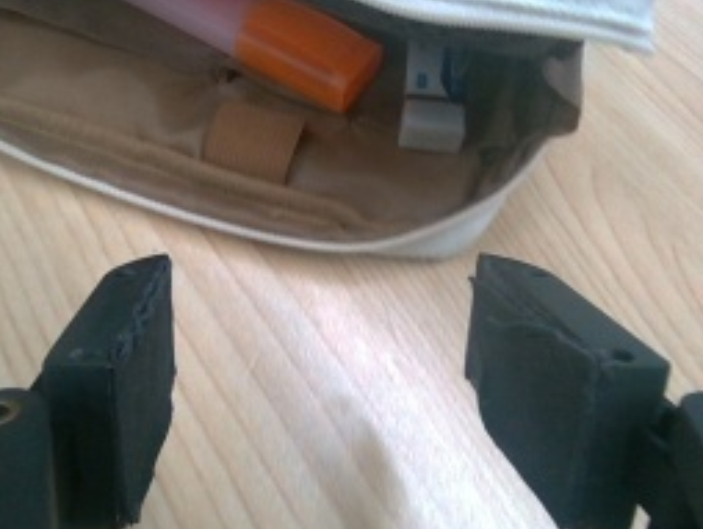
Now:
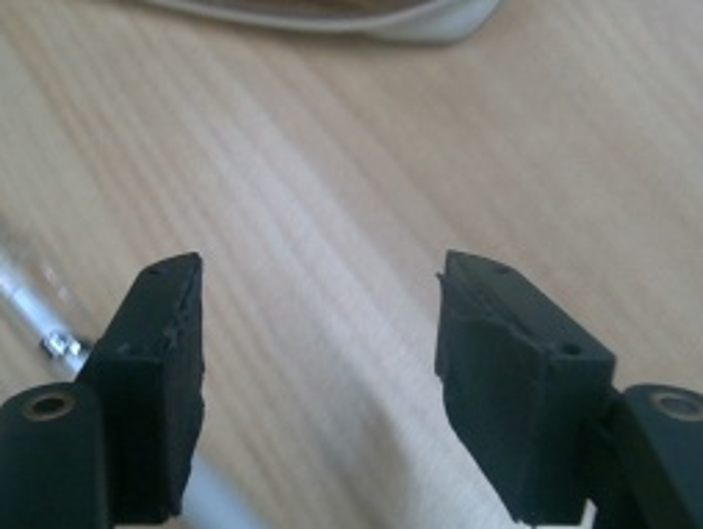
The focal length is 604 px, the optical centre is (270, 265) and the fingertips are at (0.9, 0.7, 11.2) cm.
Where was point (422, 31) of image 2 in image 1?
[410, 252]
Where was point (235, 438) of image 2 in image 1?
out of view
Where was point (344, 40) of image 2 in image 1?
[325, 255]
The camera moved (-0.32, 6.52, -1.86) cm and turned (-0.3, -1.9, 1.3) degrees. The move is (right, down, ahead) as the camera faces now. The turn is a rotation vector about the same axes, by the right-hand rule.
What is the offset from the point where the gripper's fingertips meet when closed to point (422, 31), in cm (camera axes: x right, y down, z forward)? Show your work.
Match in image 1: (410, 252)
Lens distortion: small
Corrected for the turn = (410, 252) rotated by (0.3, 1.9, -1.3) degrees = (431, 245)
Disparity in y = 245 - 31 = 214 px
Pixels from centre = 245 - 265 = -20 px
Depth = (focal length * move down - pixels from centre * move ahead) / disparity = (604 * 6.52 - (-20) * (-1.86)) / 214 = (3938.08 - 37.2) / 214 = 3900.88 / 214 = 18.2 cm
Right of the camera = (x - centre x) * depth / focal length = (422 - 270) * 18.2 / 604 = 4.6 cm
Down from the camera = (y - centre y) * depth / focal length = (31 - 265) * 18.2 / 604 = -7.1 cm
From the fingertips = (right, down, depth) - fingertips = (4.6, -7.1, 18.2) - (0.9, 0.7, 11.2) = (3.7, -7.8, 7.0) cm
Between the fingers? no
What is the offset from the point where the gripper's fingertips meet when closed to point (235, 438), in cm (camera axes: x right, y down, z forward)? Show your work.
Match in image 1: out of view, so can't triangulate
Depth by eye ≈ 13.9 cm
Right of the camera = (x - centre x) * depth / focal length = (235 - 270) * 13.9 / 604 = -0.8 cm
Down from the camera = (y - centre y) * depth / focal length = (438 - 265) * 13.9 / 604 = 4.0 cm
From the fingertips = (right, down, depth) - fingertips = (-0.8, 4.0, 13.9) - (0.9, 0.7, 11.2) = (-1.7, 3.3, 2.7) cm
Between the fingers? no
